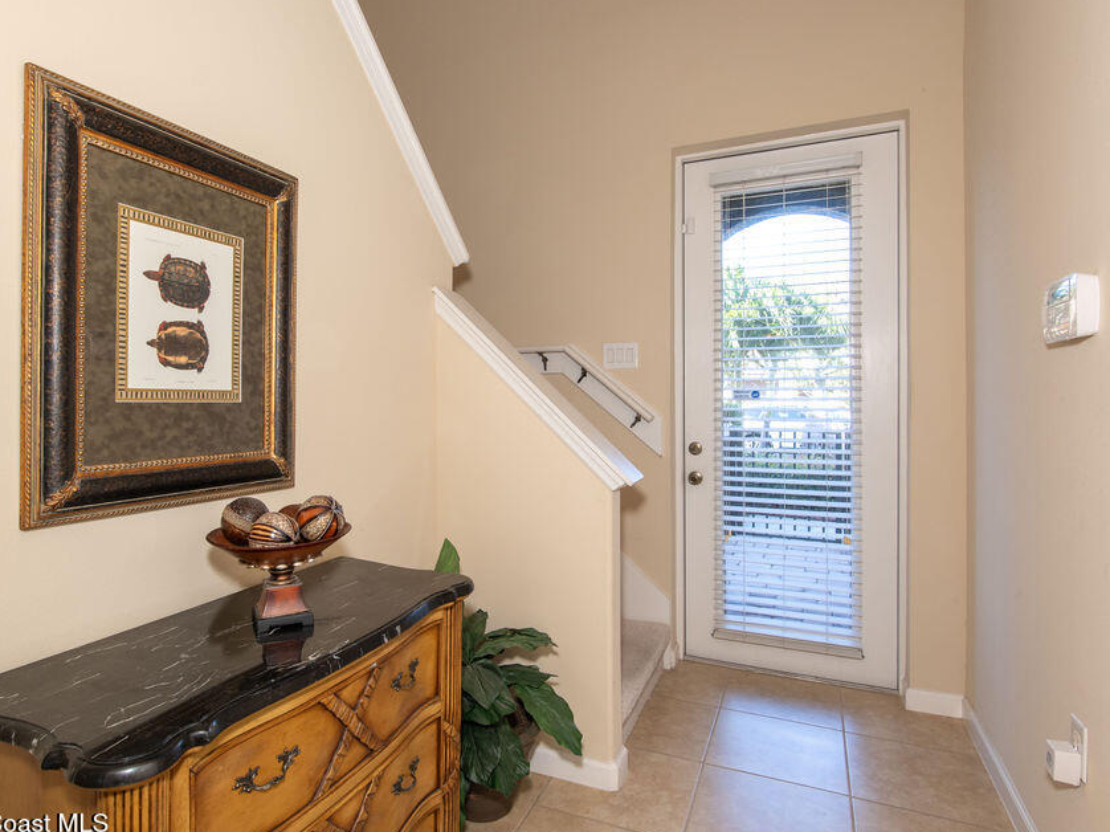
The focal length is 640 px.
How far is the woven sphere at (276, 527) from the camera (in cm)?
124.3
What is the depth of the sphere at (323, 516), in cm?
133.1
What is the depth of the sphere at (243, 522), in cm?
129.5
